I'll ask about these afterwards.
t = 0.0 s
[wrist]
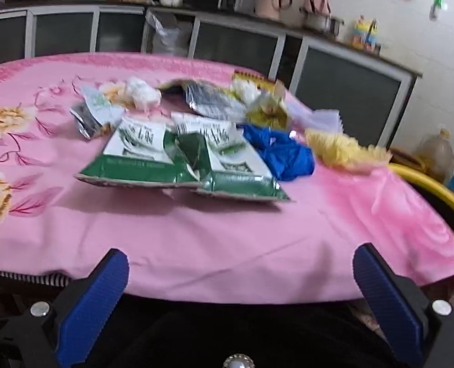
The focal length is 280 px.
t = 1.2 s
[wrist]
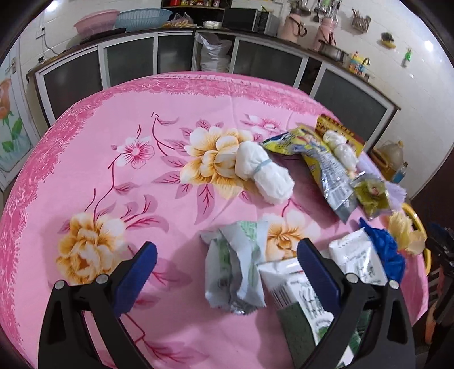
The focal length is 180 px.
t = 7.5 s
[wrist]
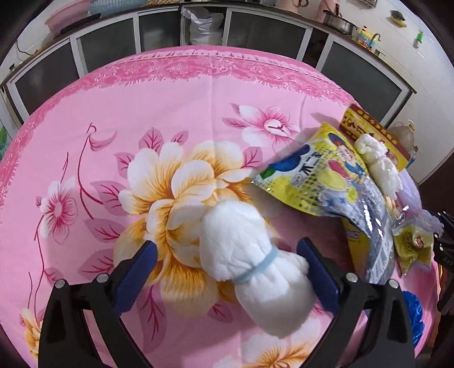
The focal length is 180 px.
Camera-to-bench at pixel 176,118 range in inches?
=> 6.6 inches.
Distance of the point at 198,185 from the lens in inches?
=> 5.3 inches.
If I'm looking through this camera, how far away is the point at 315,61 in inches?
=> 31.2 inches.
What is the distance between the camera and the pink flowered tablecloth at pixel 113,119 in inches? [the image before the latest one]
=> 10.1 inches.
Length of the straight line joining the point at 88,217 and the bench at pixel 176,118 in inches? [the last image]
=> 5.1 inches.
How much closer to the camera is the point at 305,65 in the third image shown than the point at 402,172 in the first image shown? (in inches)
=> 7.5 inches.
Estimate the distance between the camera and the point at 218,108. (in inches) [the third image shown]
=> 7.5 inches.
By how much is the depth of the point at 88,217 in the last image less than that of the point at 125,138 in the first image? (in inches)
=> 5.0 inches.
